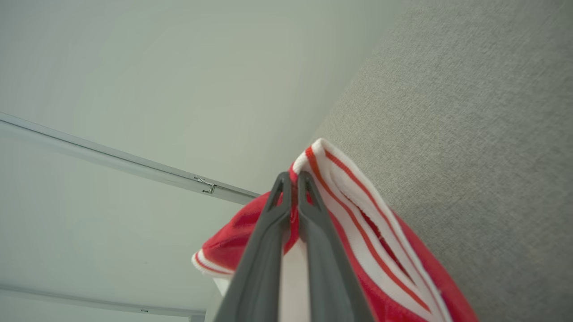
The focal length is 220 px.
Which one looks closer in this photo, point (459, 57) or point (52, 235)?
point (459, 57)

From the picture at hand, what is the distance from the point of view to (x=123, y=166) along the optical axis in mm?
559

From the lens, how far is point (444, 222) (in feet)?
0.46

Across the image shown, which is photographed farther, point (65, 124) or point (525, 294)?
point (65, 124)

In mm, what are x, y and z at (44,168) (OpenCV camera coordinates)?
(-604, 22, 525)

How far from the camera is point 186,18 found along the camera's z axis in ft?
1.43

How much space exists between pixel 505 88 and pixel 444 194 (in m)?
0.08

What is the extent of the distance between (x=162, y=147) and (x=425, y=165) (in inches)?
22.70

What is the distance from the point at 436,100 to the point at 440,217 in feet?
0.30

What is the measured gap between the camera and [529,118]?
0.387ft

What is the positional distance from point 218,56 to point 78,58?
278 mm

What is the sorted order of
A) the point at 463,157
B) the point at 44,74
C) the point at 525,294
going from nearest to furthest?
the point at 525,294
the point at 463,157
the point at 44,74

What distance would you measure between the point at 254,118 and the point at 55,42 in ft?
1.39

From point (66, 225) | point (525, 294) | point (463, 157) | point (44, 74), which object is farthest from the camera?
point (66, 225)

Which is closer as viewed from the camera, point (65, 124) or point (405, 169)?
point (405, 169)

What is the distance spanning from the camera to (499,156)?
12.7 centimetres

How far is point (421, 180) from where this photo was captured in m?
0.16

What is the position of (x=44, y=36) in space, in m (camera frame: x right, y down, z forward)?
(-0.465, -0.237, 0.397)

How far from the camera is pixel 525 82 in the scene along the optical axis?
12.4 centimetres

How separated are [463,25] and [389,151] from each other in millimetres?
117

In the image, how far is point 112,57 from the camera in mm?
441

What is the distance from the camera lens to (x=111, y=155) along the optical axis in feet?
1.79

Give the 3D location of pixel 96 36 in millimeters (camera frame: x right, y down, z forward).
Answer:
(-371, -241, 416)
